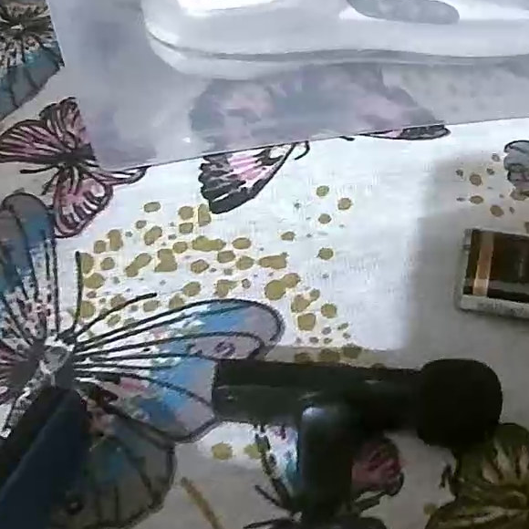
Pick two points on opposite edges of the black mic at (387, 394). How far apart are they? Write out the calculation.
True size: about 6.1 cm
Endpoints: (215, 370), (500, 411)
Size in pixels = sqrt((500 - 215)^2 + (411 - 370)^2) = 288 px
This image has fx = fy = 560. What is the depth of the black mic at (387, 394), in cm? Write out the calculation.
Distance = focal length * true size / size in pixels = 560 * 6.1 / 288 = 11.9 cm
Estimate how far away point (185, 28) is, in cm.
12.4
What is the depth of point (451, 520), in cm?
10.6
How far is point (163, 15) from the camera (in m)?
0.119
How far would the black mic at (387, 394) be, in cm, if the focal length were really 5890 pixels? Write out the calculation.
Distance = focal length * true size / size in pixels = 5890 * 6.1 / 288 = 124.8 cm
